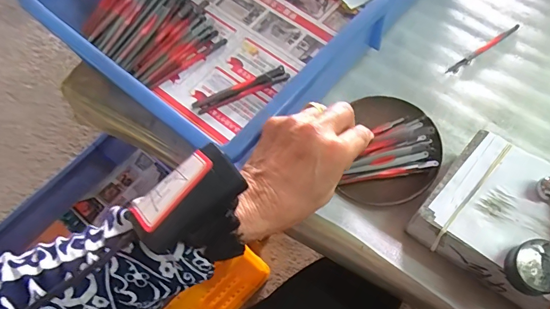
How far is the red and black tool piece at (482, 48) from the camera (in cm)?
41.7
